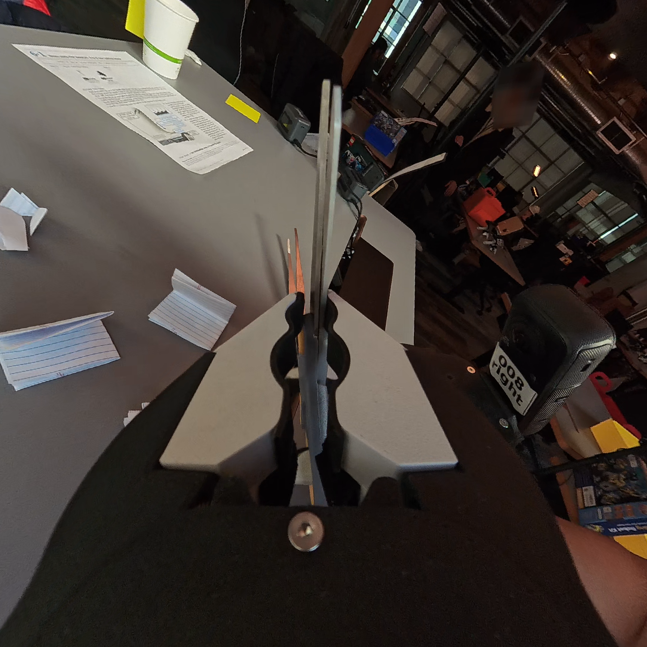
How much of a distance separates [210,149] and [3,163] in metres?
0.302

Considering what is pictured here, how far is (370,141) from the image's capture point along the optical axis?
2.812 meters

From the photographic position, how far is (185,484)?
0.198 feet

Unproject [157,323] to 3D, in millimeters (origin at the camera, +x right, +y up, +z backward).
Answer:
(-157, 0, -280)

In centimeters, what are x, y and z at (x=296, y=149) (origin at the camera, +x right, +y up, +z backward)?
(-6.8, 43.6, -74.9)

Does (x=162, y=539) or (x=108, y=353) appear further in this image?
(x=108, y=353)

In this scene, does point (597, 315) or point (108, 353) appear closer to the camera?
point (597, 315)

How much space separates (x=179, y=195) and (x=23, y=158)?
0.153 meters

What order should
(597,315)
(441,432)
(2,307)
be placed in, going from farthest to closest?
1. (2,307)
2. (597,315)
3. (441,432)

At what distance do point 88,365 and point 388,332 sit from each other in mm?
398

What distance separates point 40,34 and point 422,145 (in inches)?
191.02

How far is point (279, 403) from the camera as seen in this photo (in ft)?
0.255

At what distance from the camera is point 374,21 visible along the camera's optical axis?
3.011m

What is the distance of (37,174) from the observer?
299 millimetres

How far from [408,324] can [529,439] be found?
8.553 feet

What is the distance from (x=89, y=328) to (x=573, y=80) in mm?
7122

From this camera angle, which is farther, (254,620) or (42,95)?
(42,95)

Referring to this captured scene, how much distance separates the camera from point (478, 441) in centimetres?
6.9

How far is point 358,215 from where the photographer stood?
0.720m

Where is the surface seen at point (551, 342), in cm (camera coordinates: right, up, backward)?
(11.1, -0.9, -15.1)

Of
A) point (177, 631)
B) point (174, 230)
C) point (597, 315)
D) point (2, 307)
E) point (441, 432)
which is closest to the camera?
point (177, 631)

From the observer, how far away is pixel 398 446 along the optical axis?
6.8cm

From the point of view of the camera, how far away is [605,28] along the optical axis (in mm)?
2735
